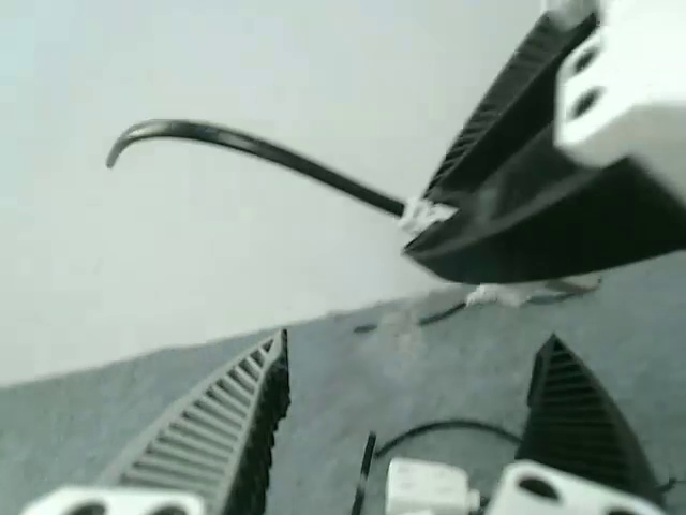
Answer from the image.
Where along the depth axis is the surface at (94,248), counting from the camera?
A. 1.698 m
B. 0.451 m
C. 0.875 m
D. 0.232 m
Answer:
B.
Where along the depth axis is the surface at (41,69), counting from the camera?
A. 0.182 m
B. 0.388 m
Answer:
B.
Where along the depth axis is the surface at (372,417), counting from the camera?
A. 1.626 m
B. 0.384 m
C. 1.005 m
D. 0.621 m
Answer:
B.
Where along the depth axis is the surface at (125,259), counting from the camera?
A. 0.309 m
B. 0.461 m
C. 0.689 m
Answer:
B.
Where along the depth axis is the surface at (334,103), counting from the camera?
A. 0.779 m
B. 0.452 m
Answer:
B.
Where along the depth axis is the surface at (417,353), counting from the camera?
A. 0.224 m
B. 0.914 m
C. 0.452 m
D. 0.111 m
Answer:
C.
